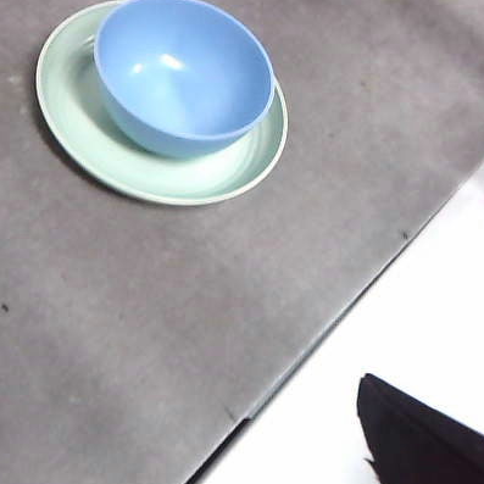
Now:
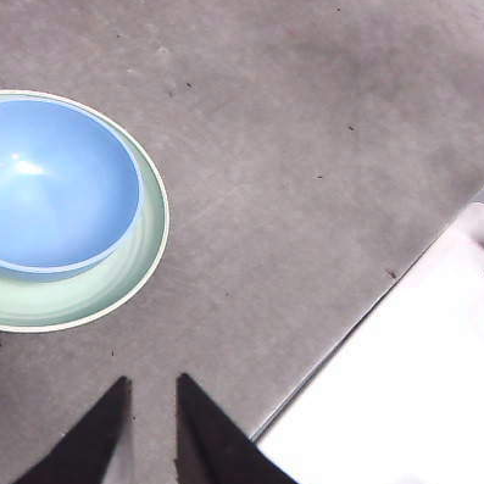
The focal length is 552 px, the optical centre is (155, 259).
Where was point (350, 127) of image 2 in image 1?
[362, 84]
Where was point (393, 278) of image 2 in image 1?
[405, 239]
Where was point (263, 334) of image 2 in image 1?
[272, 297]
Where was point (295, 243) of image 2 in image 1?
[305, 204]
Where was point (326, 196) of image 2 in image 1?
[336, 156]
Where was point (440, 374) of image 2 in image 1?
[452, 336]
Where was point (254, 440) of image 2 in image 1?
[263, 402]
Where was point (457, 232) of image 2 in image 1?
[471, 191]
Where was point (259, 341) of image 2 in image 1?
[268, 304]
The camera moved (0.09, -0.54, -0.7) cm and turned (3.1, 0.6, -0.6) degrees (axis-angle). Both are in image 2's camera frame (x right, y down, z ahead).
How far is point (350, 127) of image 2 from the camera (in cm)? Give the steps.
Match in image 1: (362, 84)
Lens distortion: small
Corrected for the turn = (362, 84) rotated by (-3.1, -0.6, 0.6) degrees = (354, 119)
Disparity in y = 119 - 127 = -8 px, too small to triangulate
Depth by eye ≈ 54.5 cm
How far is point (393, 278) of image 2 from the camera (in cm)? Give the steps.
Match in image 1: (405, 239)
Lens distortion: small
Corrected for the turn = (405, 239) rotated by (-3.1, -0.6, 0.6) degrees = (398, 271)
Disparity in y = 271 - 278 = -7 px, too small to triangulate
Depth by eye ≈ 46.4 cm
